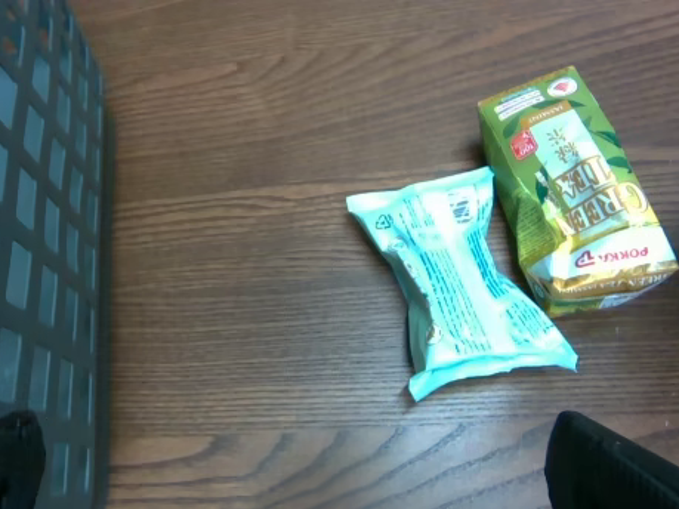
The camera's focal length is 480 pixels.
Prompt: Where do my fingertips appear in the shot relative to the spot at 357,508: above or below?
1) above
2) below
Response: 1

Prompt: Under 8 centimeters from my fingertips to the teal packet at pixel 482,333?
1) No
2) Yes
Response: 1

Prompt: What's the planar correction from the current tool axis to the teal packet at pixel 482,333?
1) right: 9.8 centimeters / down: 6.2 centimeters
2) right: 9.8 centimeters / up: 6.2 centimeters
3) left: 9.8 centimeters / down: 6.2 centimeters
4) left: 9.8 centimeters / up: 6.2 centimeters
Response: 1

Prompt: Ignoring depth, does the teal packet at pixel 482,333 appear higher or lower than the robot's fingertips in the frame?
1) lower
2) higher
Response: 2

